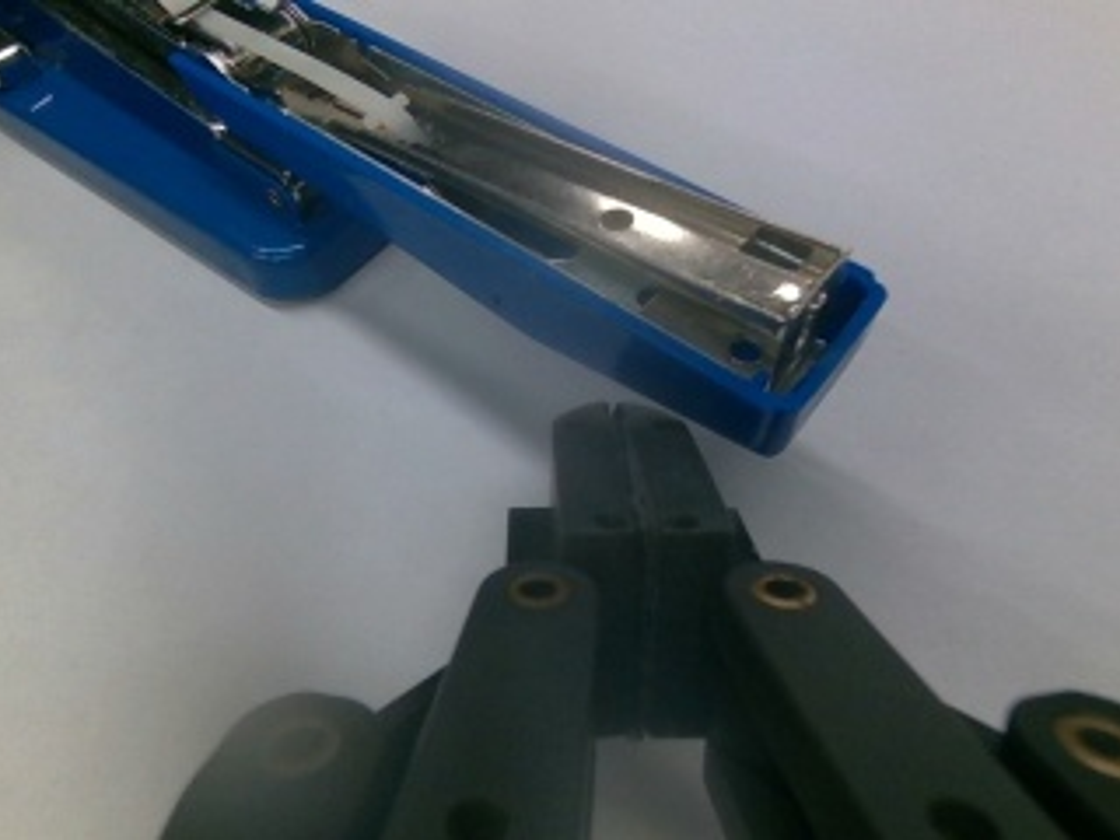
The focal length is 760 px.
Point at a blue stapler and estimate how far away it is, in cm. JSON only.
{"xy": [285, 138], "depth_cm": 11.7}
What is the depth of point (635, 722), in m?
0.075
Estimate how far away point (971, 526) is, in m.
0.111
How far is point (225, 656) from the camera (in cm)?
10.5
